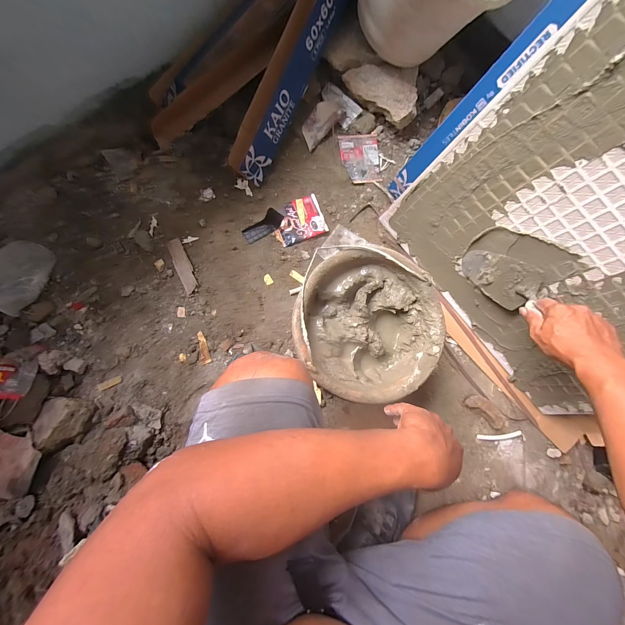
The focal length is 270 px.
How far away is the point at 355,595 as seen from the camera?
31.8cm

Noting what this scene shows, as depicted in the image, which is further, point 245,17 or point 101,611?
point 245,17

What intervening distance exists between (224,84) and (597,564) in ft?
3.026

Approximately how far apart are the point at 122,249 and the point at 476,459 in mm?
919

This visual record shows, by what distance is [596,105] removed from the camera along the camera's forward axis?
1.110 ft

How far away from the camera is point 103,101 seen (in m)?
0.526

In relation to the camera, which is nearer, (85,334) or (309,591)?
(309,591)

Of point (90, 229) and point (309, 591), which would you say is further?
point (90, 229)

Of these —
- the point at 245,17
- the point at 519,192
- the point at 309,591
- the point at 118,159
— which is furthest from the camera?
the point at 118,159

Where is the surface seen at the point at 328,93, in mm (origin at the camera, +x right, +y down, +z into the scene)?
(37, -510, 633)

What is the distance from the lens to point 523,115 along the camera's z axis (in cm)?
38.6

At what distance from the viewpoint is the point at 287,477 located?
20.9cm

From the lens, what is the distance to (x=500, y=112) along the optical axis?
0.400 metres

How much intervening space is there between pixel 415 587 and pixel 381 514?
225 mm

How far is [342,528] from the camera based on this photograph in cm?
55.9

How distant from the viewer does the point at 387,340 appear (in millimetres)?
521

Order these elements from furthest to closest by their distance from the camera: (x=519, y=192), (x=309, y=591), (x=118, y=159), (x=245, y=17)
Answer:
(x=118, y=159) > (x=245, y=17) > (x=519, y=192) > (x=309, y=591)

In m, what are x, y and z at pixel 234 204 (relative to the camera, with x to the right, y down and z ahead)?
(-0.177, -0.243, 0.614)

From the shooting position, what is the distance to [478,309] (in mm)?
594

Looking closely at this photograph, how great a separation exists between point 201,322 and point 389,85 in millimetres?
661

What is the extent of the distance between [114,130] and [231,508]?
73.8 centimetres

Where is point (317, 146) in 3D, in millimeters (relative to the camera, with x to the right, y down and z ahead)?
(13, -379, 622)

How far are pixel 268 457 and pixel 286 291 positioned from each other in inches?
16.73
